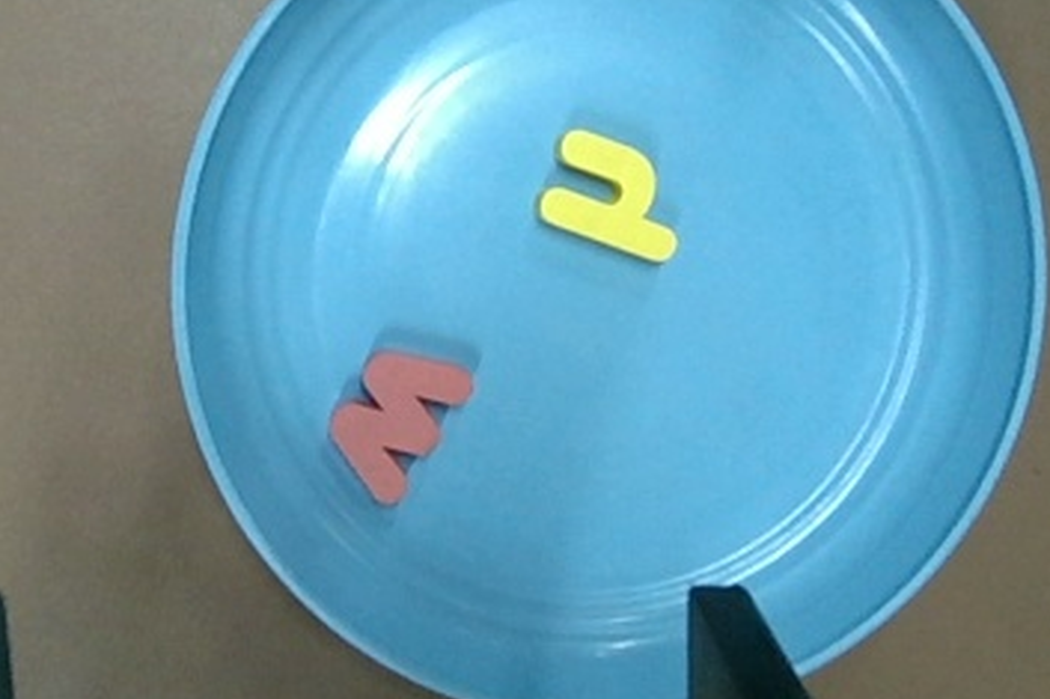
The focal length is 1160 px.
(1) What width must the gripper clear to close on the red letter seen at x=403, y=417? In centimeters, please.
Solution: Looks like 2.2 cm.
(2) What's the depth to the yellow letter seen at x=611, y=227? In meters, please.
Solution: 0.267 m from the camera.
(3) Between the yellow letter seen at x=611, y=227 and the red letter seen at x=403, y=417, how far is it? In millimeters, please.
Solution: 65 mm or so.
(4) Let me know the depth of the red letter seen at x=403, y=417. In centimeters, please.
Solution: It's roughly 26.5 cm from the lens.
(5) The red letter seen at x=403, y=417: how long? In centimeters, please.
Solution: I make the red letter seen at x=403, y=417 about 3.1 cm.
